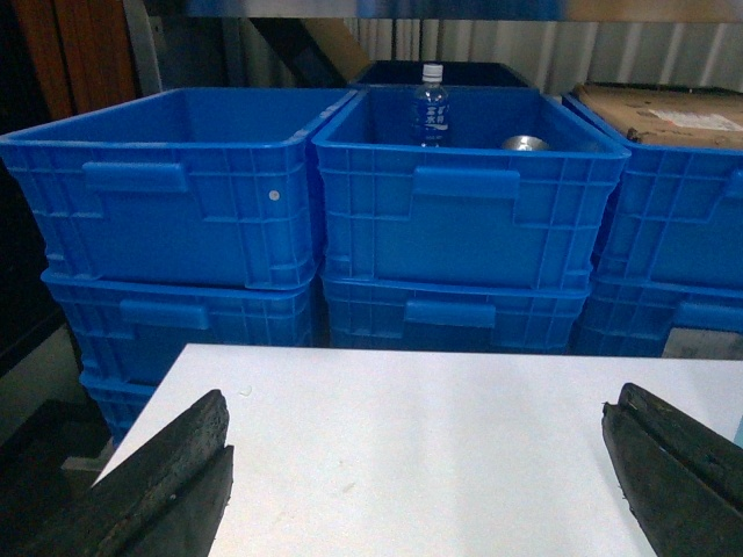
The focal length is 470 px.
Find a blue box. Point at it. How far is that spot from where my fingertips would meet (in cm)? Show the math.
Where the fingertips would meet: pixel (422, 396), depth ≈ 10.0 cm
Blue box: pixel (470, 214), depth ≈ 49.3 cm
Forward = object depth − fingertip depth = 49.3 − 10.0 = 39.3 cm
Right of the fingertips ≈ 8.5 cm
Down from the fingertips ≈ -10.3 cm
Total distance = √(forward² + right² + down²) = √(39.3² + 8.5² + (-10.3)²) = 41.5 cm
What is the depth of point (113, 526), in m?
0.066
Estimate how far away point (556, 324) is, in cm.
55.4
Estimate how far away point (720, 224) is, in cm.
50.7
